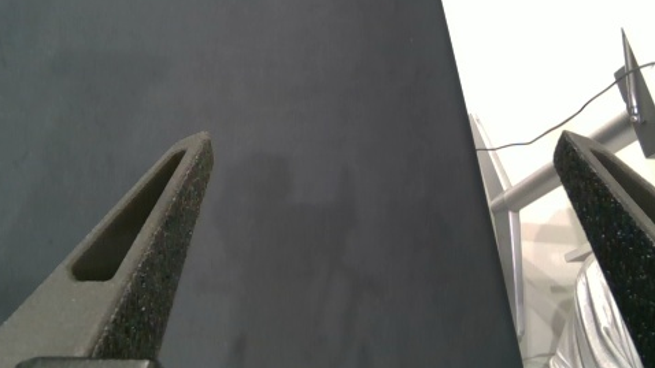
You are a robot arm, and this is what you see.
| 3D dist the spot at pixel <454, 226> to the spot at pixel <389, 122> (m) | 0.131 |
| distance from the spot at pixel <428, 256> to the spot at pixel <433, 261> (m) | 0.007 |
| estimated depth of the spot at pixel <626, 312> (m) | 0.091 |
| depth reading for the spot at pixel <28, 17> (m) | 0.460 |
